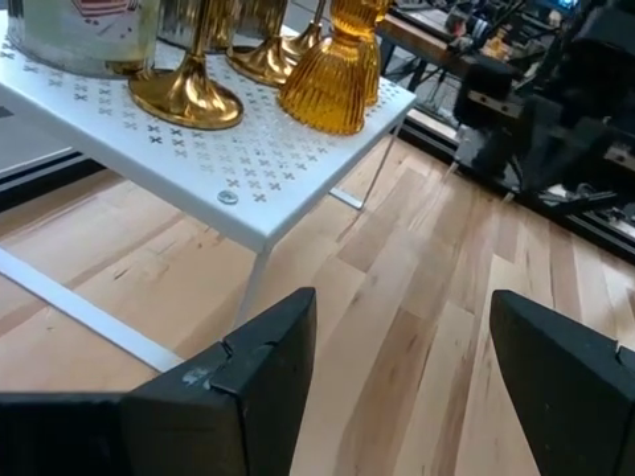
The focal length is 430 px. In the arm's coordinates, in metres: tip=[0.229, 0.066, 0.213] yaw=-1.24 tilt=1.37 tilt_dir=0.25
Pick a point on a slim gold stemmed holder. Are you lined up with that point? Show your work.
Slim gold stemmed holder: at (176, 94)
Spot straight below the gripper: below the image
Gap right in the image ≈ -0.121 m
Gap up in the image ≈ 0.178 m
Image right, in the arm's axes = (cos(yaw), sin(yaw)) = (cos(-1.24), sin(-1.24)) = (0.325, -0.946)
Image up, in the arm's axes = (-sin(yaw), cos(yaw)) = (0.946, 0.325)
Move = gap right × image right + gap up × image up = -0.121 × (0.325, -0.946) + 0.178 × (0.946, 0.325) = (0.129, 0.172) m
Goal = tip + move = (0.229, 0.066) + (0.129, 0.172) = (0.358, 0.238) m
Length of the move = √(0.129² + 0.172²) = 0.215 m
Lined up (within 0.02 m)? 0.215 ≥ 0.02, so no
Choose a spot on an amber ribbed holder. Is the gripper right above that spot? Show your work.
Amber ribbed holder: at (324, 90)
Spot straight below the gripper: below the image
Gap right in the image ≈ -0.039 m
Gap up in the image ≈ 0.230 m
Image right, in the arm's axes = (cos(yaw), sin(yaw)) = (cos(-1.24), sin(-1.24)) = (0.325, -0.946)
Image up, in the arm's axes = (-sin(yaw), cos(yaw)) = (0.946, 0.325)
Move = gap right × image right + gap up × image up = -0.039 × (0.325, -0.946) + 0.230 × (0.946, 0.325) = (0.205, 0.112) m
Goal = tip + move = (0.229, 0.066) + (0.205, 0.112) = (0.434, 0.178) m
Length of the move = √(0.205² + 0.112²) = 0.234 m
Lined up (within 0.02 m)? 0.234 ≥ 0.02, so no
